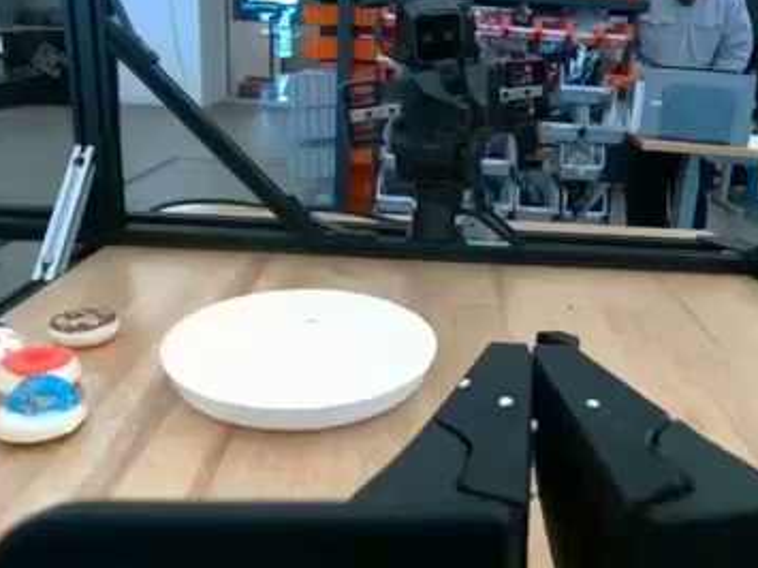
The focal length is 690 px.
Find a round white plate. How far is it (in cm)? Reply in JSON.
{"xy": [289, 357], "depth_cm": 49.6}
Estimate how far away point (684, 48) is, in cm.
222.7
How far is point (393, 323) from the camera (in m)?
0.541
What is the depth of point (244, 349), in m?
0.507
